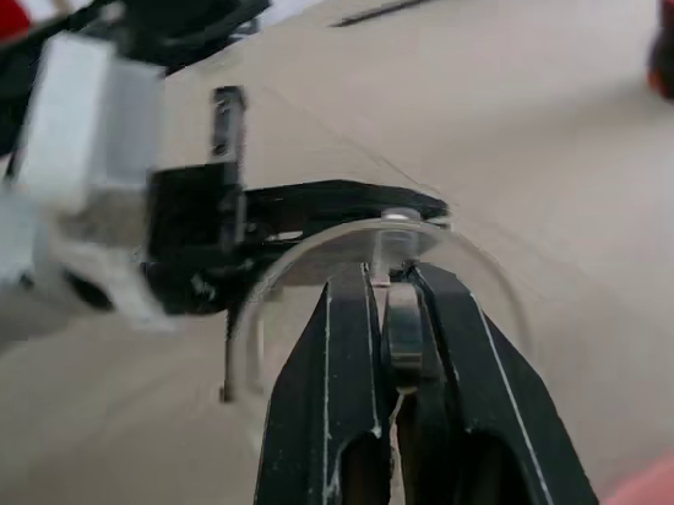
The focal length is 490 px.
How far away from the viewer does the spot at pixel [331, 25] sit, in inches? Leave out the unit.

23.3

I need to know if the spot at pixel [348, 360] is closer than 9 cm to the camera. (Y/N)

Y

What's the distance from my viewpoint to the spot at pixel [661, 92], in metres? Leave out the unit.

0.334

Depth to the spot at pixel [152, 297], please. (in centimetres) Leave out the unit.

17.6

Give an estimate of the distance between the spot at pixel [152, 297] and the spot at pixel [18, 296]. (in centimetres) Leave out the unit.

5.3

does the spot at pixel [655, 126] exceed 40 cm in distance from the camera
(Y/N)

N

